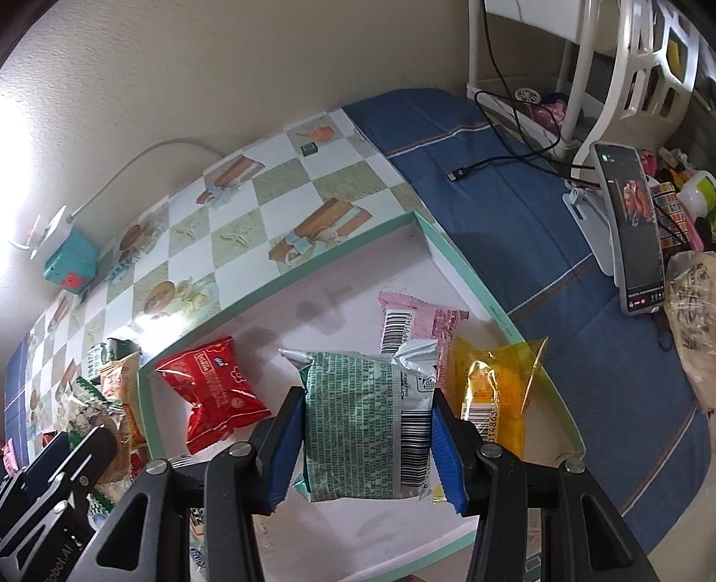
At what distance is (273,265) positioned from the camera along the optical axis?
0.27m

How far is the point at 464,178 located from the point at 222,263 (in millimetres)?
271

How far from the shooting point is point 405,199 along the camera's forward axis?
0.28 m

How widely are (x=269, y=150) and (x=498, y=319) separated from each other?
1.149ft

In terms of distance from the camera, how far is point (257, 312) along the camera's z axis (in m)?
0.24

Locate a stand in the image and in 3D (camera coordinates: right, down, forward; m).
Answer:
[595,231], at (0.248, -0.069, 0.230)

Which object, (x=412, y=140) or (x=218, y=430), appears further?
(x=412, y=140)

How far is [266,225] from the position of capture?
29.6cm

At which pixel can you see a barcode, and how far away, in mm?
(415,449), 98 mm

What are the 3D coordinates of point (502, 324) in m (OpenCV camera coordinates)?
(0.101, 0.022, 0.187)

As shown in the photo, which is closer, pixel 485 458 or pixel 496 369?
pixel 485 458

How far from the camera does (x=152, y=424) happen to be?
0.624 ft

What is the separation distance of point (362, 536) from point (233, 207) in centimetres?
35.8

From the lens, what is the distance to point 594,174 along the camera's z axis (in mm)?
239

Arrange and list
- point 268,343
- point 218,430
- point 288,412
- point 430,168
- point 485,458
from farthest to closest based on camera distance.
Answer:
point 430,168, point 268,343, point 218,430, point 288,412, point 485,458

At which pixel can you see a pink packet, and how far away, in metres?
[419,319], 0.183 metres

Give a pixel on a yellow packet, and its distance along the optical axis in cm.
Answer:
(491,396), 14.5 cm

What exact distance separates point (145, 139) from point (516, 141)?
20.09 inches

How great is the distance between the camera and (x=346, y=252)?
23.8 centimetres

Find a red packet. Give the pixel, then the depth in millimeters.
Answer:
(214, 391), 181 millimeters

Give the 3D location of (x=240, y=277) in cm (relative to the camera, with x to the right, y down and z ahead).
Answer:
(-11.4, -1.4, 26.9)

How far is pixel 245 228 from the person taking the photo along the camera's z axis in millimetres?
301
